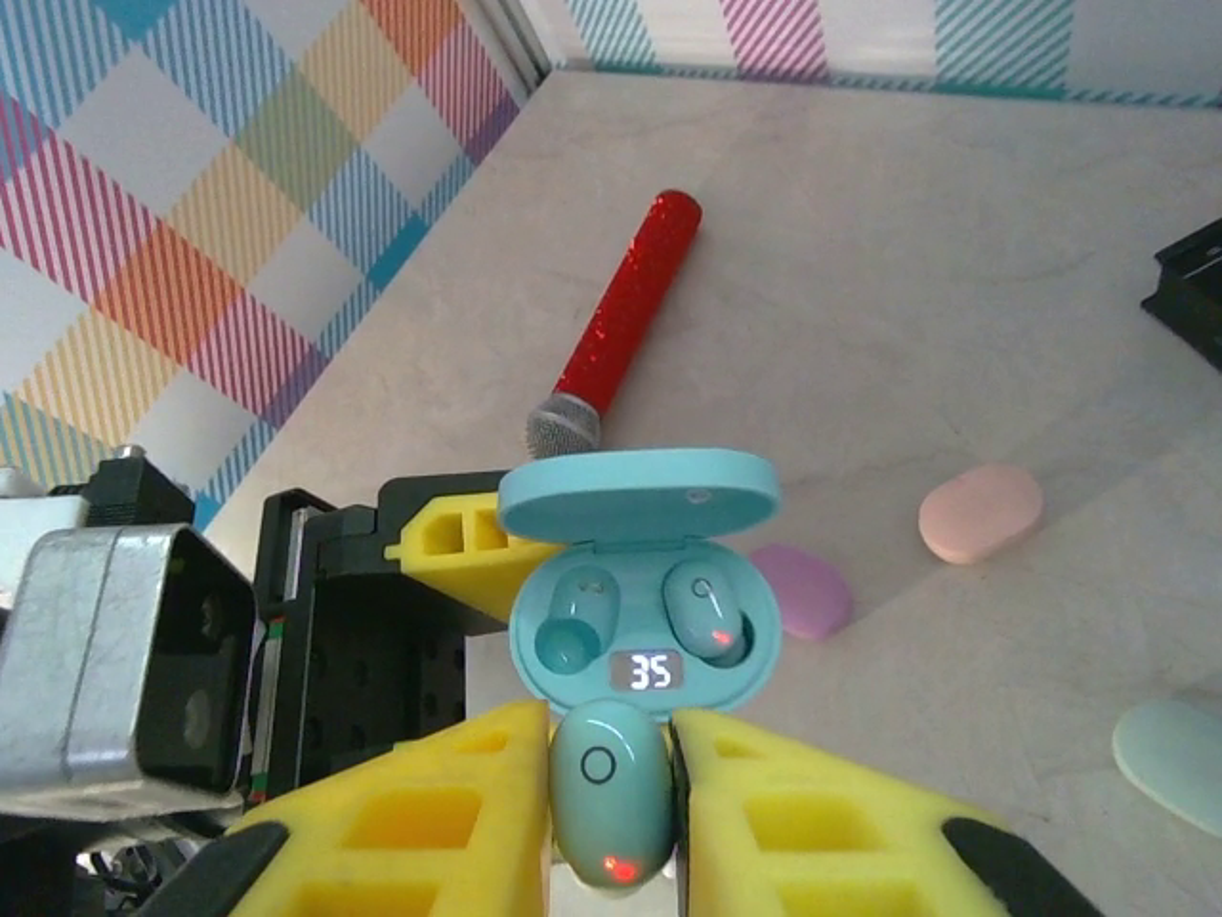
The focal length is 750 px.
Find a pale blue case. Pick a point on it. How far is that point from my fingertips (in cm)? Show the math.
Where the fingertips would meet: pixel (614, 744), depth ~ 9.3 cm
Pale blue case: pixel (638, 514), depth ~ 15.4 cm
Ahead = object depth - fingertip depth = 15.4 - 9.3 = 6.1 cm
Right of the fingertips ~ 0.6 cm
Down from the fingertips ~ -2.4 cm
Total distance = sqrt(ahead**2 + right**2 + down**2) = sqrt(6.1**2 + 0.6**2 + (-2.4)**2) = 6.6 cm
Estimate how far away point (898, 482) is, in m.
0.42
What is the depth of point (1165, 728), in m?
0.31
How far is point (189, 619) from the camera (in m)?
0.13
